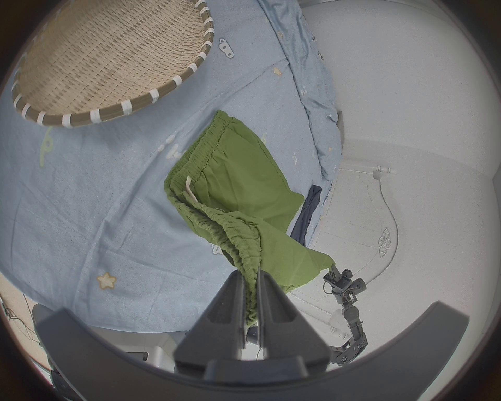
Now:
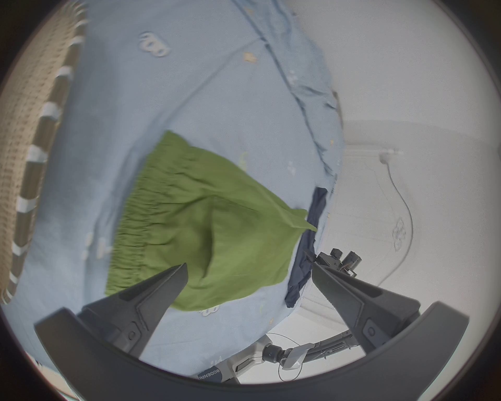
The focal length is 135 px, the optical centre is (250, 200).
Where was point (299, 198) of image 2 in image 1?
[297, 184]
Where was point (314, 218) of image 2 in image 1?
[308, 211]
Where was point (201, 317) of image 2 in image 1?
[210, 253]
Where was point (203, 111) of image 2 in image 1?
[247, 99]
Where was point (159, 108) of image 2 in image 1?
[227, 89]
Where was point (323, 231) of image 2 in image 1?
[315, 231]
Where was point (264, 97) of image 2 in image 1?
[282, 101]
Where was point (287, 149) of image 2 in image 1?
[293, 142]
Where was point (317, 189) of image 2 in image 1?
[313, 186]
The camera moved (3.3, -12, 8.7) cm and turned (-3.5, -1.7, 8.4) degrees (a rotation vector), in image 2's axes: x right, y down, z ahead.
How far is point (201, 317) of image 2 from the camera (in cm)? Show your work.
Same point in image 1: (210, 253)
Lens distortion: too large to triangulate
Depth ~ 20.9 cm
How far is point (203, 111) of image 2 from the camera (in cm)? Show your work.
Same point in image 1: (247, 99)
Lens distortion: too large to triangulate
Depth ~ 16.3 cm
